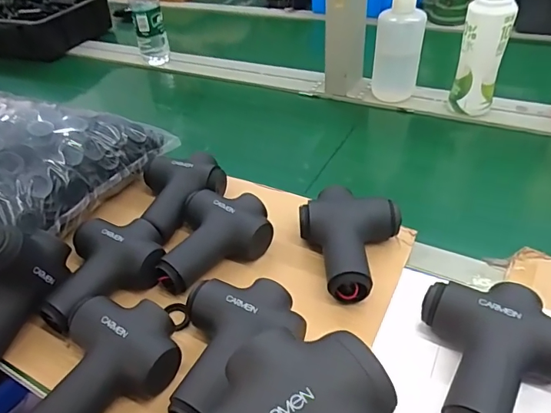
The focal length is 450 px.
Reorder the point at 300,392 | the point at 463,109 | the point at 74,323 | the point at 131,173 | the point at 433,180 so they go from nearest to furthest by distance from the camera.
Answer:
1. the point at 300,392
2. the point at 74,323
3. the point at 131,173
4. the point at 463,109
5. the point at 433,180

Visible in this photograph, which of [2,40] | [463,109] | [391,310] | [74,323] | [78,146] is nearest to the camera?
[74,323]

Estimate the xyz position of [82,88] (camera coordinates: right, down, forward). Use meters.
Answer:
(-0.539, -0.330, 1.212)

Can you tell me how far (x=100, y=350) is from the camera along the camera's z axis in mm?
368

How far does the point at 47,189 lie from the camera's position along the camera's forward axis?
479mm

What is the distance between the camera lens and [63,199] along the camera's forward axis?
1.627 ft

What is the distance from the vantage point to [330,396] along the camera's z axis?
21.0cm

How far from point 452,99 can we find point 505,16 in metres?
0.138

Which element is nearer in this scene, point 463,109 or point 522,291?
point 522,291

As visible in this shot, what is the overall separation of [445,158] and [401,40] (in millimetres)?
218

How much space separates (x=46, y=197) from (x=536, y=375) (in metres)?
0.490

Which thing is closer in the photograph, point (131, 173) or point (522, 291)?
point (522, 291)

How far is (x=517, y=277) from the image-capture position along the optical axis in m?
0.482

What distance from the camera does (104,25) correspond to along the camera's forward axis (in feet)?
3.843

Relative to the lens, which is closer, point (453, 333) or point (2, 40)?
point (453, 333)

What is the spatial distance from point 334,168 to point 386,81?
215 mm

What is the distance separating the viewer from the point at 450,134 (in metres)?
0.790

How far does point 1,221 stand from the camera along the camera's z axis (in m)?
0.437

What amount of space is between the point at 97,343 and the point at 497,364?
12.63 inches

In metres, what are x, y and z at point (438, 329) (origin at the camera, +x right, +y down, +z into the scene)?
(0.142, 0.108, 0.406)

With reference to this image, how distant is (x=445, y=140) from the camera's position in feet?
2.615

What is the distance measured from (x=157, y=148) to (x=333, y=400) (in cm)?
49.1

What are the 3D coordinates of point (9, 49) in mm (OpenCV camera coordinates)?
(-688, -407, 1109)
